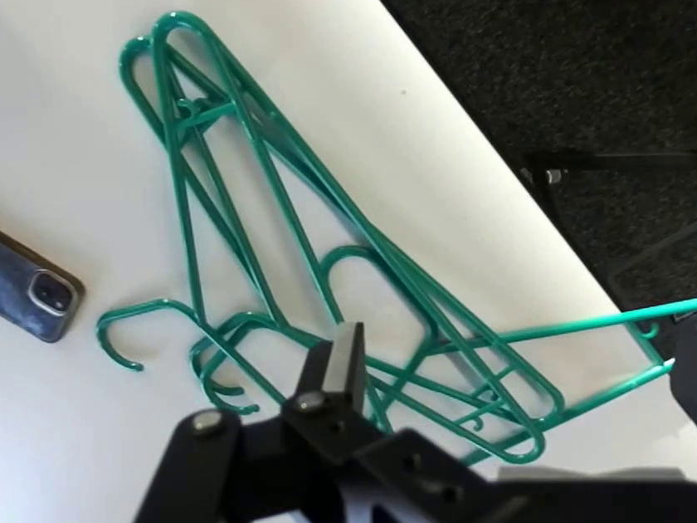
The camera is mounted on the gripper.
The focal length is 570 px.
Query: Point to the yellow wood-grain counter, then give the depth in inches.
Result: Not in view.
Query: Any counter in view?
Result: Yes.
